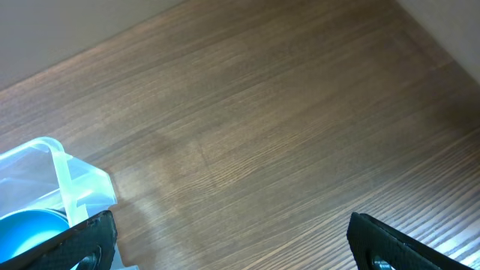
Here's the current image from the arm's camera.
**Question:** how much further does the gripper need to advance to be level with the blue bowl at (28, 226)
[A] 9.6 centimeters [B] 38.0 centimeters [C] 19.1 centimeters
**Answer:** [C] 19.1 centimeters

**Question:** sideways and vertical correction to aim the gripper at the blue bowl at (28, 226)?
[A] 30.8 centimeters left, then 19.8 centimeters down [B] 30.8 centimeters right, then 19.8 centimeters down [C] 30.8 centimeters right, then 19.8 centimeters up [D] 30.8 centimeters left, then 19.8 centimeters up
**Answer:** [A] 30.8 centimeters left, then 19.8 centimeters down

